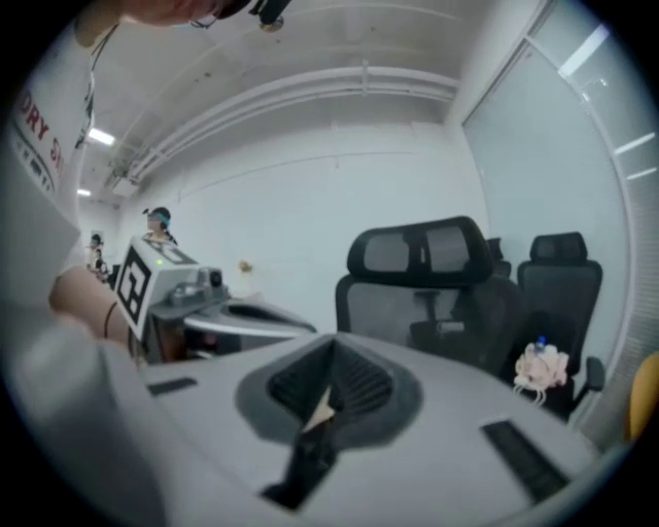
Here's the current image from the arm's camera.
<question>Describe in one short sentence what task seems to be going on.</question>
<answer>A person seems to be operating hand-held grippers in an office-like room, but the exact task isn't clear.</answer>
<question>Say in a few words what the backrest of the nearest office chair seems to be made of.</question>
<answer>Black mesh in a plastic frame</answer>
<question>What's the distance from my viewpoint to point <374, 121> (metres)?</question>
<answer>About 1.38 metres</answer>
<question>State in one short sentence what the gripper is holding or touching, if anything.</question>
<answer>A small tan piece of something shows between the dark ribbed jaws, but it isn't clear whether they are gripping it.</answer>
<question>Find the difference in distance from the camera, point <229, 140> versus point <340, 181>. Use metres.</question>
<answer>About 0.21 metres</answer>
